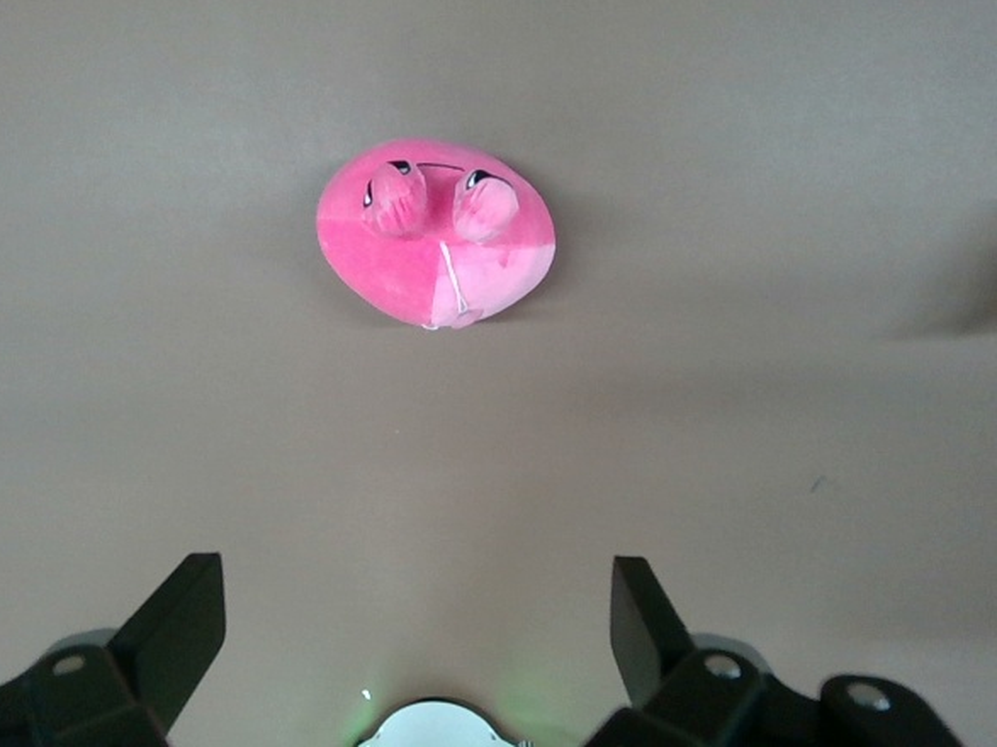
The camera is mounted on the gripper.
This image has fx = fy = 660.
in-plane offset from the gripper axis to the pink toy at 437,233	left by 0.2 in, up by 4.6 in
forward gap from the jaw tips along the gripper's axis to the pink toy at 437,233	12.4 in
